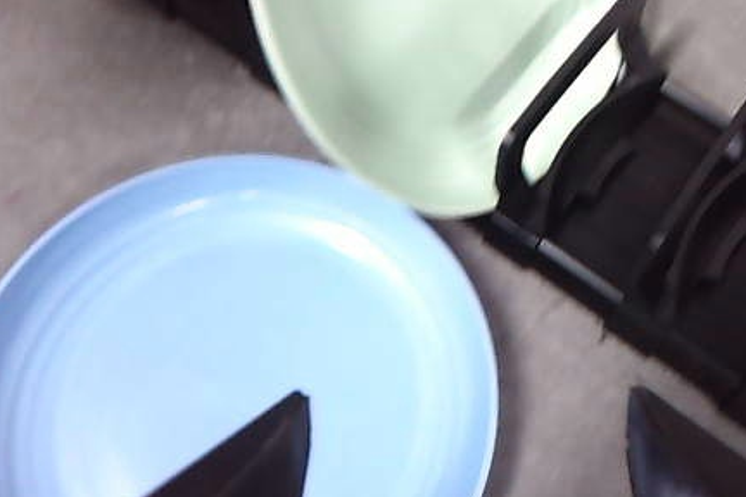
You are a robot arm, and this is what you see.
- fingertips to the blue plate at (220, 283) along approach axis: 0.19 m
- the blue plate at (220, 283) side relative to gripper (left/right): left
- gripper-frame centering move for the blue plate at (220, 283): 0.10 m to the left, 0.07 m down
